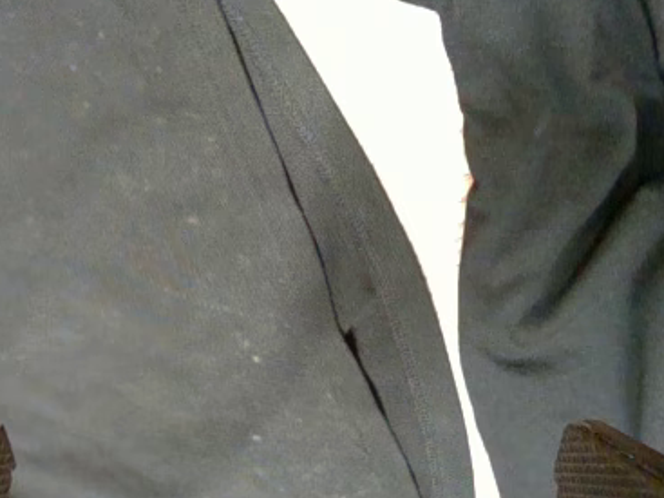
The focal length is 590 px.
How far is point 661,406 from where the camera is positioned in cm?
24.0

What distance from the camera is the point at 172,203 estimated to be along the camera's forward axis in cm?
25.5

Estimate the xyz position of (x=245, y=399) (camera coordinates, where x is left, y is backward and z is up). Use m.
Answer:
(0.043, -0.284, -0.073)

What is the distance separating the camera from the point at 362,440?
280mm

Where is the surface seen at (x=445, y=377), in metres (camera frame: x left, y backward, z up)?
(-0.049, -0.262, -0.056)

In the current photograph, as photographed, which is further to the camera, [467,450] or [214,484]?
[214,484]

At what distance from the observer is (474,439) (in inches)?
10.65

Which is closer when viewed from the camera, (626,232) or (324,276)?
(626,232)

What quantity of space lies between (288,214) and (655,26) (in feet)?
0.471

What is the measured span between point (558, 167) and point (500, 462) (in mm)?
135

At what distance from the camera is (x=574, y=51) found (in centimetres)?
19.3

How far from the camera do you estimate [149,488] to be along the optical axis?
12.38 inches

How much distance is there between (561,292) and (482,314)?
0.101ft

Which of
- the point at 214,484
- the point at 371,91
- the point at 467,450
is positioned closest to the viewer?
the point at 371,91

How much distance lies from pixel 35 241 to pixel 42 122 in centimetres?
6.0

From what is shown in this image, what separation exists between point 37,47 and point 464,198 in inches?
7.48

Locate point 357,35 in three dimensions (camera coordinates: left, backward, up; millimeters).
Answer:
(-9, -217, 79)

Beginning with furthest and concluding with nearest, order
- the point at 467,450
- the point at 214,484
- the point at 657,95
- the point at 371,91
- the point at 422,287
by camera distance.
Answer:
the point at 214,484 > the point at 467,450 > the point at 422,287 > the point at 371,91 > the point at 657,95

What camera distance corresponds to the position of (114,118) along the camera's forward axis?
24.6 cm

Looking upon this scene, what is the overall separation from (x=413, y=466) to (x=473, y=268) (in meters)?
0.105

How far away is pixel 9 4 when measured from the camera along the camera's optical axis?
23.5 centimetres

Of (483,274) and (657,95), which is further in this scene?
(483,274)

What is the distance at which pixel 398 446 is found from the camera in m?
0.278
